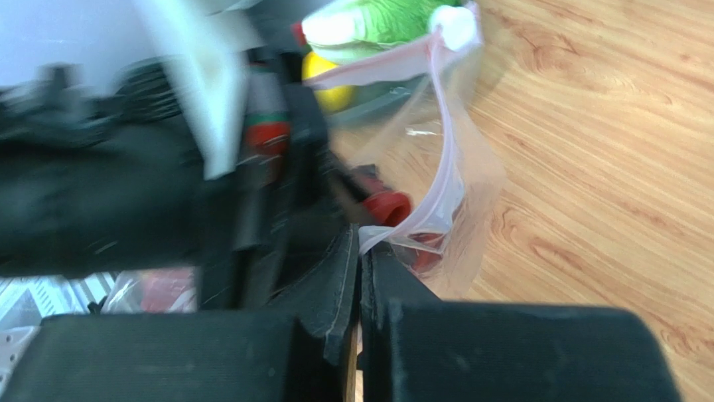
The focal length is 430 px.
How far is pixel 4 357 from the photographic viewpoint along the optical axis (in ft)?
1.32

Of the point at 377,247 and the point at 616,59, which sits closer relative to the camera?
the point at 377,247

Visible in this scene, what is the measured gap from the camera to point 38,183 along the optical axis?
111 mm

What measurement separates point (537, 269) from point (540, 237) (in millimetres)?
32

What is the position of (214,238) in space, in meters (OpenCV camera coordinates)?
(-0.043, 0.011, 0.128)

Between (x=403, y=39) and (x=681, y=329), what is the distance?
1.215 feet

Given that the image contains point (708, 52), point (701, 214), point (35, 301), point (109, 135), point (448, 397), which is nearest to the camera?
point (448, 397)

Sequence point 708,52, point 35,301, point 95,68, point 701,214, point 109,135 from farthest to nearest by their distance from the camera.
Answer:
point 35,301, point 95,68, point 708,52, point 701,214, point 109,135

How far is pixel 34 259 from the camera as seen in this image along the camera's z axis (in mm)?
116

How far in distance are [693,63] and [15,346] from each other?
2.377 ft

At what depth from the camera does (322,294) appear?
8.9 centimetres

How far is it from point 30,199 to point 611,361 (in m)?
0.13

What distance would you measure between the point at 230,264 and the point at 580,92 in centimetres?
45.1

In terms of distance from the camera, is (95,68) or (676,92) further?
(95,68)

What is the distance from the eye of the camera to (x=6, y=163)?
0.11 meters

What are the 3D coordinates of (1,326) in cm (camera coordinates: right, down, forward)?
(-58.0, 20.4, 69.9)

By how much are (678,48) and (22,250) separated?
55.5cm

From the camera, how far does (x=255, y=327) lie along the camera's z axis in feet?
0.11

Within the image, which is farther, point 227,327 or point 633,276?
point 633,276

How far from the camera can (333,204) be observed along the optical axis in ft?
0.49

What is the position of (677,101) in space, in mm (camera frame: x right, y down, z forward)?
(318, -98, 417)

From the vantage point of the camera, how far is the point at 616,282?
39.2 centimetres

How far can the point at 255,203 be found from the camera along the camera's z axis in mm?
126
